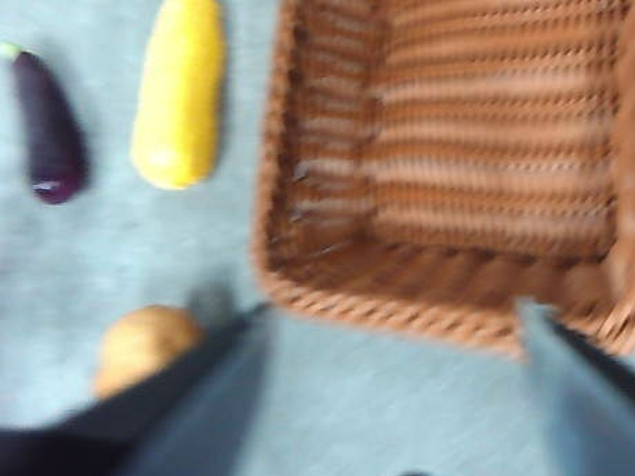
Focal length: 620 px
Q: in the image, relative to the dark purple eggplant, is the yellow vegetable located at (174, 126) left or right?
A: right
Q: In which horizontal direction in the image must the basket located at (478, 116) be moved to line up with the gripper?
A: left
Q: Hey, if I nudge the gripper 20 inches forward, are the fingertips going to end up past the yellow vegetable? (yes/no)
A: yes
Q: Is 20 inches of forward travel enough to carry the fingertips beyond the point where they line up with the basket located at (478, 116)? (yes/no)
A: yes
